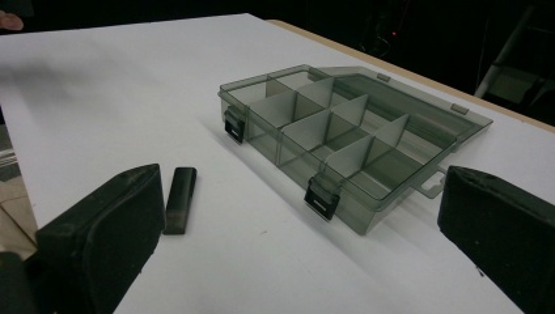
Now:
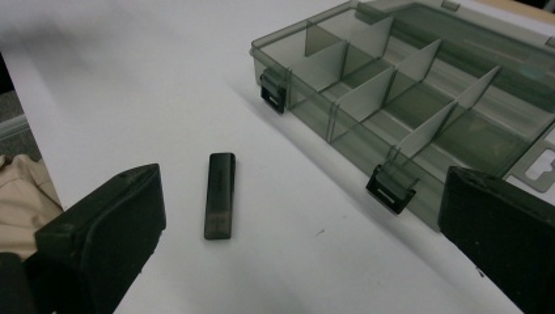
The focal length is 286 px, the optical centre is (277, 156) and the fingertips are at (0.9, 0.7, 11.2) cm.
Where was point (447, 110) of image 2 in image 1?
[366, 142]
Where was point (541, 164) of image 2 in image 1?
[433, 180]
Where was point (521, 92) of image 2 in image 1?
[425, 135]
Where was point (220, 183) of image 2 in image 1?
[181, 190]
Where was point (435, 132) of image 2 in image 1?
[362, 161]
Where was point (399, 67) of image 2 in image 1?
[334, 110]
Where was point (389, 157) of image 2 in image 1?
[320, 170]
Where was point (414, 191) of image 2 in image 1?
[338, 196]
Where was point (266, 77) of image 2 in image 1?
[229, 112]
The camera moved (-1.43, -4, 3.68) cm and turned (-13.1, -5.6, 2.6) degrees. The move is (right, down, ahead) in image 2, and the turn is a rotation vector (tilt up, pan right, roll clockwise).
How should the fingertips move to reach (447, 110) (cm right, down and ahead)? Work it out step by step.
Match in image 1: (366, 142)
Lens distortion: small
Corrected for the turn = (366, 142) rotated by (13.1, 5.6, -2.6) degrees = (400, 68)
Disparity in x = 400 − 447 = -47 px
Pixels from centre = 400 − 277 = 123 px
Depth = (focal length × move right − pixels from centre × move ahead) / disparity = (286 × (-1.43) − 123 × 3.68) / (-47) = (-408.98 − 452.64) / (-47) = -861.62 / (-47) = 18.3 cm
Right of the camera = (x − centre x) × depth / focal length = (447 − 277) × 18.3 / 286 = 10.9 cm
Down from the camera = (y − centre y) × depth / focal length = (110 − 156) × 18.3 / 286 = -2.9 cm
Offset = (right, down, depth) − fingertips = (10.9, -2.9, 18.3) − (0.9, 0.7, 11.2) = (10.0, -3.6, 7.1) cm
Between the fingers? no
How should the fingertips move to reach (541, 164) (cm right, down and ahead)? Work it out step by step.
Match in image 1: (433, 180)
Lens distortion: small
Corrected for the turn = (433, 180) rotated by (13.1, 5.6, -2.6) degrees = (473, 105)
Disparity in x = 473 − 541 = -68 px
Pixels from centre = 473 − 277 = 196 px
Depth = (focal length × move right − pixels from centre × move ahead) / disparity = (286 × (-1.43) − 196 × 3.68) / (-68) = (-408.98 − 721.28) / (-68) = -1130.26 / (-68) = 16.6 cm
Right of the camera ≈ 15.5 cm
Down from the camera ≈ 0.5 cm
Offset = (right, down, depth) − fingertips = (15.5, 0.5, 16.6) − (0.9, 0.7, 11.2) = (14.6, -0.2, 5.4) cm
Between the fingers? no
